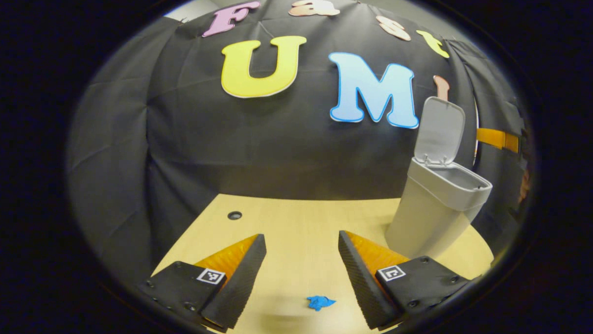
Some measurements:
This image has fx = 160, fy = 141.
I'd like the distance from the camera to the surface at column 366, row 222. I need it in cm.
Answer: 50
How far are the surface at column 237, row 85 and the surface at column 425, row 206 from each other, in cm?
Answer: 73
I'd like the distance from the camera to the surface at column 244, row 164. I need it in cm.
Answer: 61
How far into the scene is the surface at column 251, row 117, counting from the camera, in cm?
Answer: 55
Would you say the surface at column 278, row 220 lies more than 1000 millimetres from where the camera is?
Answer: No.
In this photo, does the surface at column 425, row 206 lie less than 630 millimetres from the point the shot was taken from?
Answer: Yes.
